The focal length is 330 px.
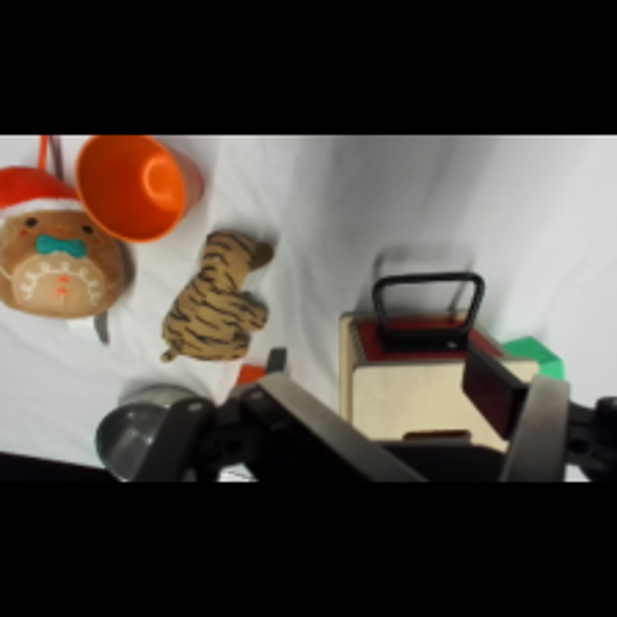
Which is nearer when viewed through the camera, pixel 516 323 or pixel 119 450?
pixel 516 323

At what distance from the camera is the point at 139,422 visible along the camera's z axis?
408mm

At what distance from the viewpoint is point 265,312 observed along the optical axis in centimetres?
35.5

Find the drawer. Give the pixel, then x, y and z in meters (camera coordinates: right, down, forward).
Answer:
[414, 392], at (0.086, 0.066, 0.275)

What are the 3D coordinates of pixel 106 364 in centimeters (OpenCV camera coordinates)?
(-23.8, 6.1, 39.0)

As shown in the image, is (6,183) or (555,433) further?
(6,183)

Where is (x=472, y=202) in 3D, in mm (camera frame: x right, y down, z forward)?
(157, -107, 321)

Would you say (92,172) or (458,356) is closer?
(92,172)

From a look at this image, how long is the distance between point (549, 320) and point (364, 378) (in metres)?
0.25

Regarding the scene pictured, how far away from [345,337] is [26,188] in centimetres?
31.2

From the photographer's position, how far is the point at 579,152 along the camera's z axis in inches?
12.05

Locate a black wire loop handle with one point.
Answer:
(431, 304)

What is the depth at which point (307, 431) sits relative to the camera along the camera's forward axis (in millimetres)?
86

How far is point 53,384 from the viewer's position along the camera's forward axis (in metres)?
0.40

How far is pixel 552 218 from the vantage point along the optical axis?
1.077ft

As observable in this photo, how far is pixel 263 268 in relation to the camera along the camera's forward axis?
0.30 m

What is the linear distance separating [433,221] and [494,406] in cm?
24.4

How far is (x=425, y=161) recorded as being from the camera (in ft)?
1.01

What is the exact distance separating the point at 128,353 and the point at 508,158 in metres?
0.44
